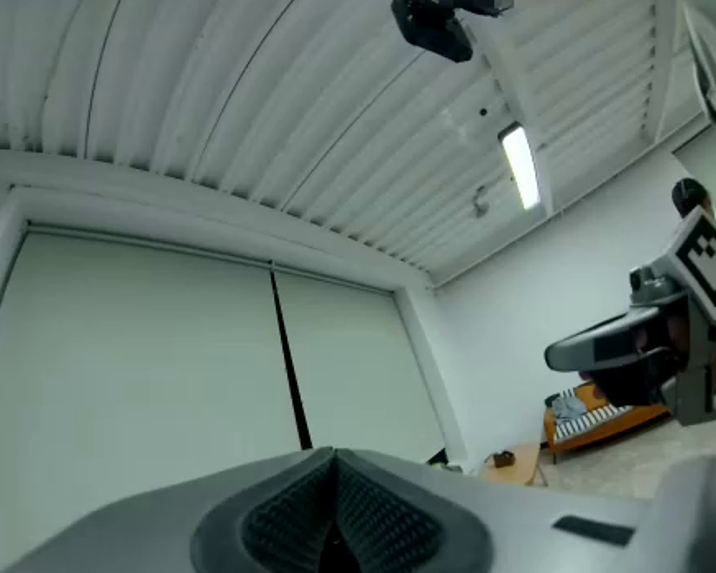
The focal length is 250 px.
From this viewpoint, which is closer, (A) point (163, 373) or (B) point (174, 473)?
(B) point (174, 473)

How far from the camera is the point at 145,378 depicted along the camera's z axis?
0.956 meters

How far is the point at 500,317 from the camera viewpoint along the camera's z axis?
3388 mm

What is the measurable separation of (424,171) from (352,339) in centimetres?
168.9

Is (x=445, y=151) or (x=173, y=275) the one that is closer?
(x=173, y=275)

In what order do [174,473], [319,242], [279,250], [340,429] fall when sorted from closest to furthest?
[174,473] → [340,429] → [279,250] → [319,242]

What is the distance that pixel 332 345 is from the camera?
81.12 inches

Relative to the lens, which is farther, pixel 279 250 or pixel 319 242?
pixel 319 242

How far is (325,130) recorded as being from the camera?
1.618 metres

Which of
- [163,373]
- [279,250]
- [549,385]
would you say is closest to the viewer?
[163,373]

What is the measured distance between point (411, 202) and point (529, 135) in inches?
51.67

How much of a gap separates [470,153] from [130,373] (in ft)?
9.866

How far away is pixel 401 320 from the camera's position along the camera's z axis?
124.14 inches

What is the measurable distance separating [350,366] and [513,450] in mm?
1808

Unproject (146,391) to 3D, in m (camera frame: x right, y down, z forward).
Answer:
(-1.073, 0.505, 0.927)

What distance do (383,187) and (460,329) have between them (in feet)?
8.202

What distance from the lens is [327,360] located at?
1920 mm

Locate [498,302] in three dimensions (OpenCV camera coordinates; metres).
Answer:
(2.075, 0.196, 3.457)

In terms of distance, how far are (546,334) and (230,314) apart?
3753mm

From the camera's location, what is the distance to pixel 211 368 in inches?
49.21

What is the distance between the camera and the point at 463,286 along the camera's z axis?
12.551 ft

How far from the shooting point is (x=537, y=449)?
5.574 feet

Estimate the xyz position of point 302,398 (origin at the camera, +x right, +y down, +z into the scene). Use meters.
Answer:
(-0.375, 0.769, 1.565)
